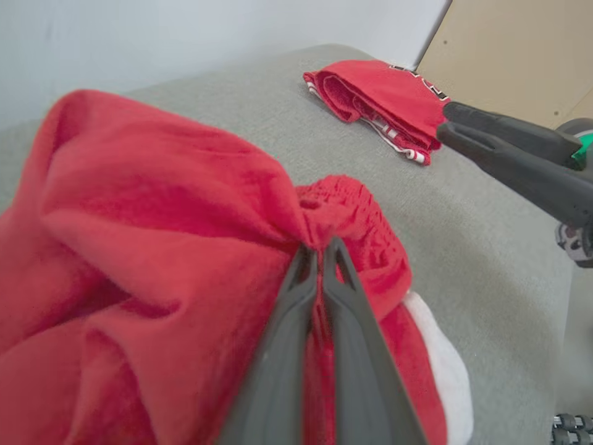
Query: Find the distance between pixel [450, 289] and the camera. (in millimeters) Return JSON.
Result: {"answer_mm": 234}
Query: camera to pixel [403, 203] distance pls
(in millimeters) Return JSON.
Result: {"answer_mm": 284}
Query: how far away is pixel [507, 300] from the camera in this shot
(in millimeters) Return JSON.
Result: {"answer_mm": 243}
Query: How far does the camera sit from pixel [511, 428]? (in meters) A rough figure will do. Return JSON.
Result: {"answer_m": 0.18}
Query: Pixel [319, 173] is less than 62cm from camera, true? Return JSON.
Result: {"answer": true}
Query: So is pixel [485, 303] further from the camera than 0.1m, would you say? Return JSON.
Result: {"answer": true}
